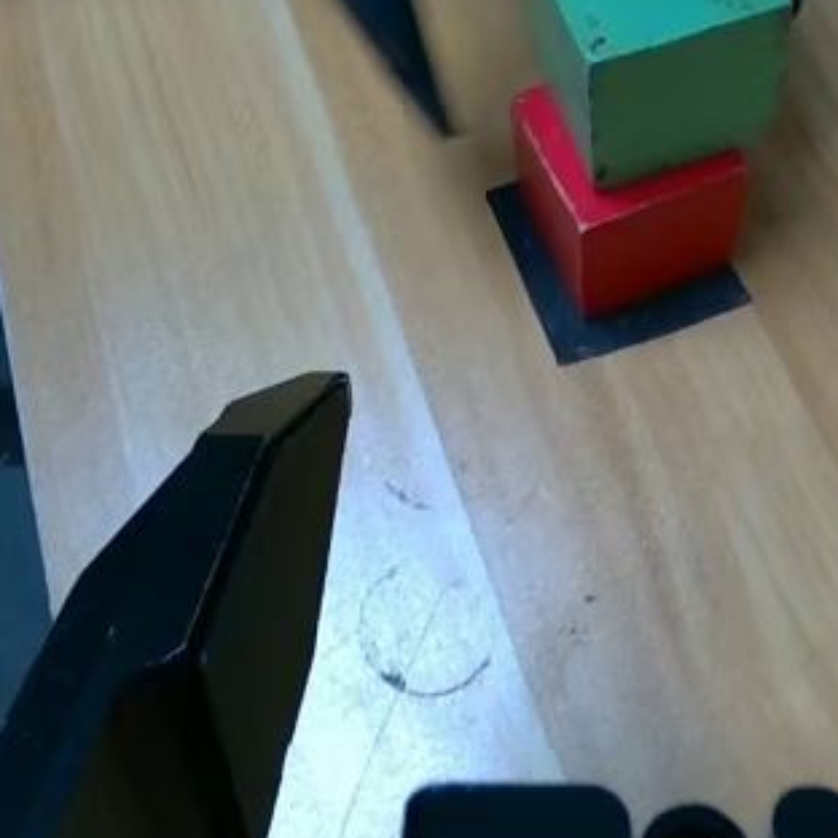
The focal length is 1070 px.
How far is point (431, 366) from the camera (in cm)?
25.2
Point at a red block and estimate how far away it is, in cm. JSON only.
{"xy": [637, 240], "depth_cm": 23.7}
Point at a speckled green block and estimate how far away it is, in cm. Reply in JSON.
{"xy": [662, 1], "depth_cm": 20.1}
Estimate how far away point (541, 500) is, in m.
0.24
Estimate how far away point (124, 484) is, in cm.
23.9
